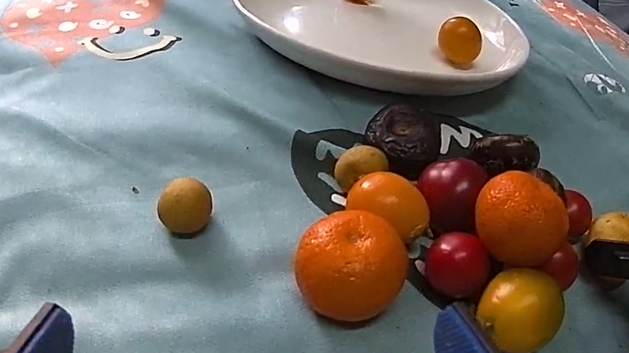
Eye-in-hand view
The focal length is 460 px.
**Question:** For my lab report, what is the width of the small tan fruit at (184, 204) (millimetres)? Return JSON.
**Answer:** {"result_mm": 26}

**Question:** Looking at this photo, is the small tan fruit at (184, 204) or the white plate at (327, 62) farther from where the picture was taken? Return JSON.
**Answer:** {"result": "white plate"}

